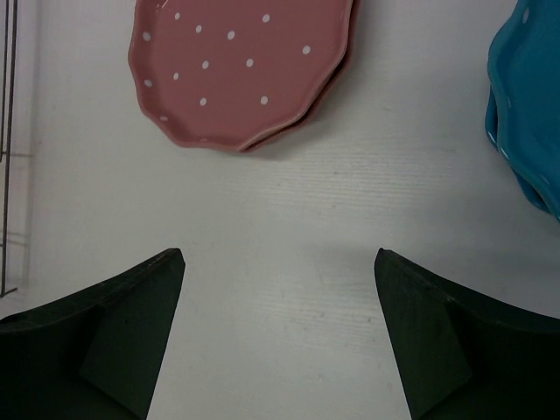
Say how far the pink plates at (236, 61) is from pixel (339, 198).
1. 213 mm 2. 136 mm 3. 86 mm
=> 2
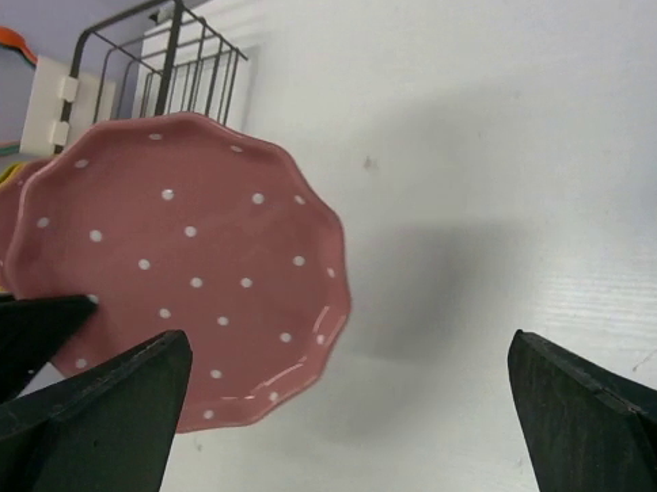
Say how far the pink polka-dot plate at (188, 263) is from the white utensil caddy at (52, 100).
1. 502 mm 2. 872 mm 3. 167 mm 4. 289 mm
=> 1
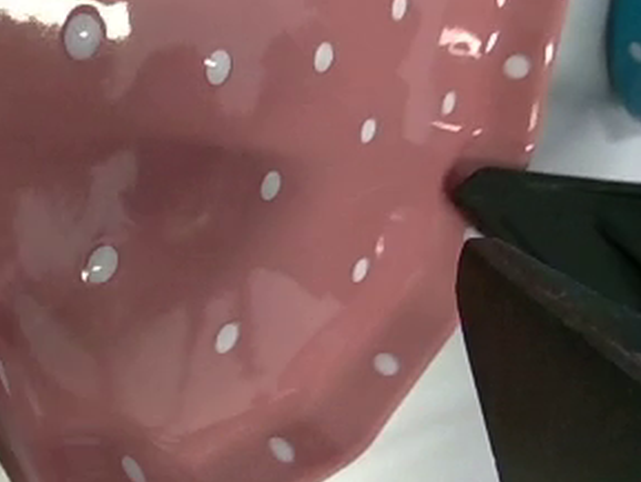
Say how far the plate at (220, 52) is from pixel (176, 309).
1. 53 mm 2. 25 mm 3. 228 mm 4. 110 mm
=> 1
